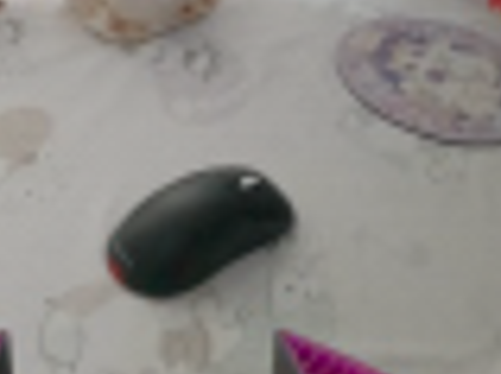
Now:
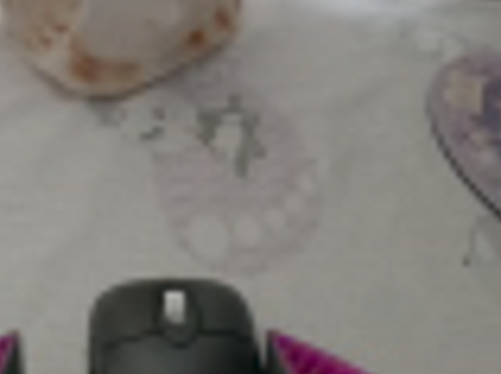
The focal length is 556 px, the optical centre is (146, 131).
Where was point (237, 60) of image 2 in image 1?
[214, 22]
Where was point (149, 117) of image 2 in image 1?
[155, 53]
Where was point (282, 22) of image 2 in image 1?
[248, 0]
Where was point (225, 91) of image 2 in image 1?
[201, 39]
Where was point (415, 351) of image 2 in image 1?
[292, 163]
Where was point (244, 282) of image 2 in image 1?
[199, 127]
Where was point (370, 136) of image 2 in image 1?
[290, 63]
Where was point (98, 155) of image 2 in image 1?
[124, 72]
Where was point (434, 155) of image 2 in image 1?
[330, 74]
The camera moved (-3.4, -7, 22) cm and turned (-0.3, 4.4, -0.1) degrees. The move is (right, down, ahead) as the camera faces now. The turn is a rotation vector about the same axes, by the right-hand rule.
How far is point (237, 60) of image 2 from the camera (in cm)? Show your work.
Same point in image 1: (214, 22)
Lens distortion: small
Corrected for the turn = (214, 22) rotated by (0.3, -4.4, 0.1) degrees = (171, 20)
Parallax in x = 171 - 237 = -66 px
Pixels from centre = 171 - 146 = 25 px
Depth = (focal length · move right - pixels from centre · move ahead) / parallax = (556 · (-3.4) - 25 · 22) / (-66) = (-1890.4 - 550) / (-66) = -2440.4 / (-66) = 37.0 cm
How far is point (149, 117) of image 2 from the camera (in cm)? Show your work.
Same point in image 1: (155, 53)
Lens distortion: small
Corrected for the turn = (155, 53) rotated by (0.3, -4.4, 0.1) degrees = (112, 50)
Parallax in y = 50 - 117 = -67 px
Pixels from centre = 50 - 131 = -81 px
Depth = (focal length · move down - pixels from centre · move ahead) / parallax = (556 · (-7) - (-81) · 22) / (-67) = (-3892 - (-1782)) / (-67) = -2110 / (-67) = 31.5 cm
